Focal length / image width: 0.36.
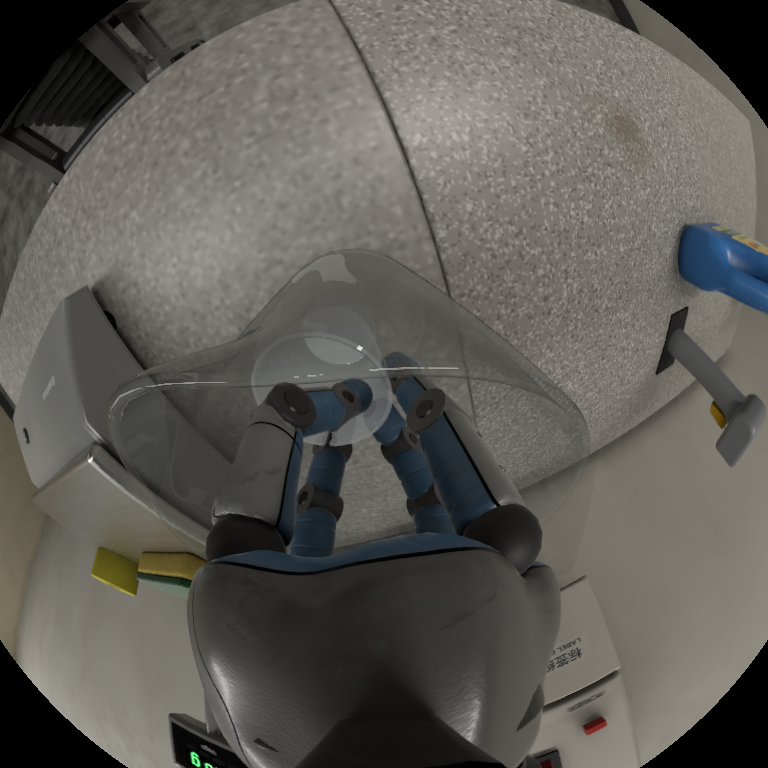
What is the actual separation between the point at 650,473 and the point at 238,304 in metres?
0.592

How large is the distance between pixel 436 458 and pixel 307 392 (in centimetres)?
4.4

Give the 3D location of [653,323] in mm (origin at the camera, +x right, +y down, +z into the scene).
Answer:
(326, -73, 218)

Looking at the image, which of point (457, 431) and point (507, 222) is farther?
point (507, 222)

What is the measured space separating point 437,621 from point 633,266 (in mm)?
311

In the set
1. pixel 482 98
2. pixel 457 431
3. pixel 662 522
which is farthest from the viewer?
pixel 662 522

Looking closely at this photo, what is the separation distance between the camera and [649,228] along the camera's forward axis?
148 millimetres

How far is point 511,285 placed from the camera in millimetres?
178

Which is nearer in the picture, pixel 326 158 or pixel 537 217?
pixel 326 158

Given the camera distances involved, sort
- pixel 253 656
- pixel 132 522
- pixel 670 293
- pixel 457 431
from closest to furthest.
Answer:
pixel 253 656 → pixel 457 431 → pixel 132 522 → pixel 670 293

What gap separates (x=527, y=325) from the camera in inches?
7.90

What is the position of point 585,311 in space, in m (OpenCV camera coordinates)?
(0.181, -0.065, 0.199)

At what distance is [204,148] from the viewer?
9.5 cm

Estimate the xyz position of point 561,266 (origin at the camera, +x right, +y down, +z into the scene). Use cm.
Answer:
(13.8, -9.1, 17.2)

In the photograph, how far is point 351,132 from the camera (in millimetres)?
108

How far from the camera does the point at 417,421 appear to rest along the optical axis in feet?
0.254

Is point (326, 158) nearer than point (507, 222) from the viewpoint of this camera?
Yes

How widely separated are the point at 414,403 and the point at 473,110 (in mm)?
176

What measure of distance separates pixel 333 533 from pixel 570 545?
15.48 inches

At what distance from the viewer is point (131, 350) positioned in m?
0.159

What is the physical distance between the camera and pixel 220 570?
2.9 cm

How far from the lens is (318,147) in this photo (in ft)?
0.366
